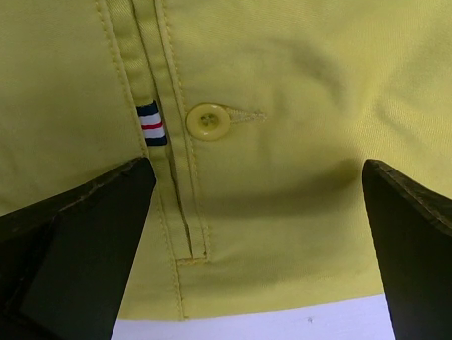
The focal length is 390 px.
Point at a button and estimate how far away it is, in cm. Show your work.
Position in the image: (207, 120)
Opposite edges: (186, 122), (230, 122)
Size in pixels = 230 - 186 = 44 px
Physical size ~ 1.6 cm
Distance = focal length * physical size / size in pixels = 390 * 1.6 / 44 = 14.2 cm
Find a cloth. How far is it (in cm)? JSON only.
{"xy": [262, 38], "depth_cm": 13.1}
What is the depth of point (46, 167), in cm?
14.6
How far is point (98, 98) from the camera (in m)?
0.136
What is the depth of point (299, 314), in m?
0.221
